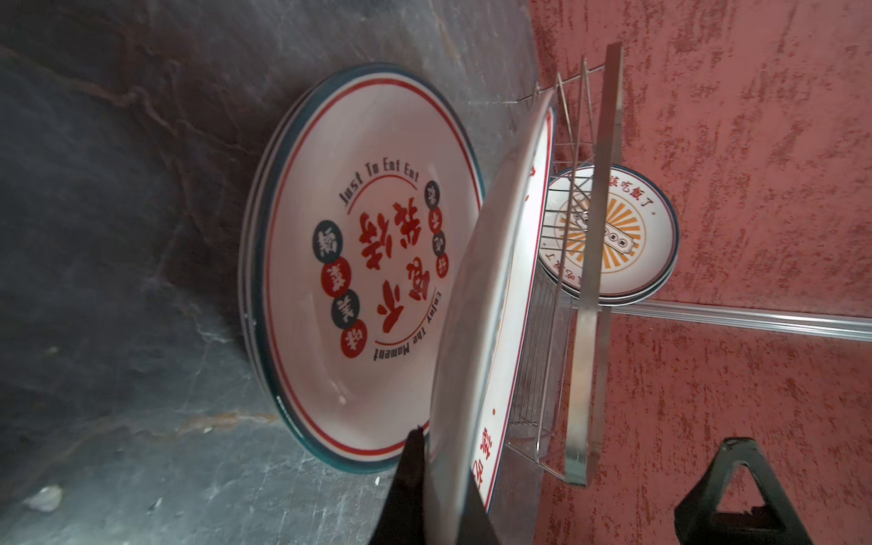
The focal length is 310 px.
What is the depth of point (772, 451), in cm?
61.1
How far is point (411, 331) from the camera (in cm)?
19.9
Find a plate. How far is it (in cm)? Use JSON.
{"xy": [368, 214], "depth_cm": 16.0}
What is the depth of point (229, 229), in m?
0.118
